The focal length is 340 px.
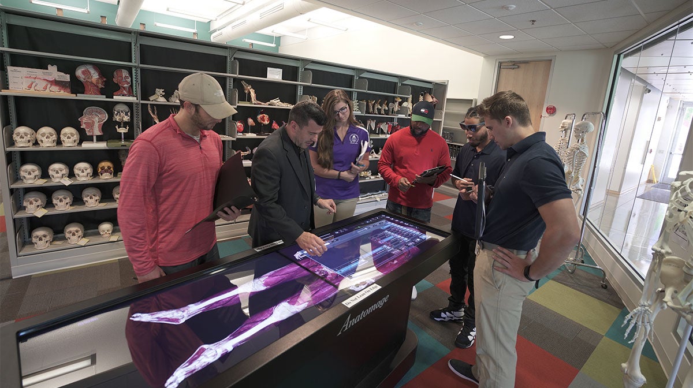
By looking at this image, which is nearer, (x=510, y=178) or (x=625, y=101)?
(x=510, y=178)

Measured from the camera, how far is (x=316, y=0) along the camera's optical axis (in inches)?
175

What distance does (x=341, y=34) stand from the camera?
11.1 meters

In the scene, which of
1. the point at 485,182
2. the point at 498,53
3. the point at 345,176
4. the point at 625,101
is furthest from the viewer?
the point at 498,53

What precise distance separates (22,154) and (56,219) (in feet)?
2.38

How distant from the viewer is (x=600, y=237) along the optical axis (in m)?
4.86

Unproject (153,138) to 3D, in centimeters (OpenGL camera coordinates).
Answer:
(-90, 26, -159)

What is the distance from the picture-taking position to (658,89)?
13.4 feet

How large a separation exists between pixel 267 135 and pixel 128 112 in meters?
1.58

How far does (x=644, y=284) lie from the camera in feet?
5.78

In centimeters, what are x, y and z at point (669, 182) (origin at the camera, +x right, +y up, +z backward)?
(336, 12, -357)

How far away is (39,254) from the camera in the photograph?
3.38 m

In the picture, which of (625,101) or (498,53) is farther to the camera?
(498,53)

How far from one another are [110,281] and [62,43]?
2.40 metres

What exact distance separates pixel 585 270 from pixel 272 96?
481 cm

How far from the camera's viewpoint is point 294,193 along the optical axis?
194cm

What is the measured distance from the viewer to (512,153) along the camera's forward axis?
1729 mm

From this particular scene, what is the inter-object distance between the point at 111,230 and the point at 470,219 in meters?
3.74

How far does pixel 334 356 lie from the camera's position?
1.68 metres

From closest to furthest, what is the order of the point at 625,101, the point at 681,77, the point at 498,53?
the point at 681,77
the point at 625,101
the point at 498,53

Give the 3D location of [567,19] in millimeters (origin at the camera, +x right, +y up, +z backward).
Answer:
(2652, 2092, -4105)

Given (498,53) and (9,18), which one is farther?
(498,53)

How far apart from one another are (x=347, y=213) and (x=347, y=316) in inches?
71.1
